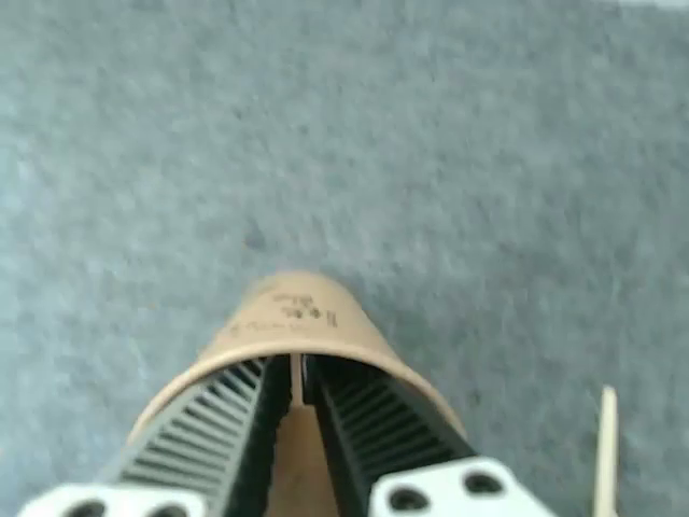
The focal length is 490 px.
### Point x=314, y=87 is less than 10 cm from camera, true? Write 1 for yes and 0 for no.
0

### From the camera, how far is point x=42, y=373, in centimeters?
22.9 cm

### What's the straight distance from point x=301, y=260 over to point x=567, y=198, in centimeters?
13.8 cm

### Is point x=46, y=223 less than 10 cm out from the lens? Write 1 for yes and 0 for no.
0

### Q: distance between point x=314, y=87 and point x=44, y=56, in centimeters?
14.9 cm

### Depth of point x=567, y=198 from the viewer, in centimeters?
24.9 cm

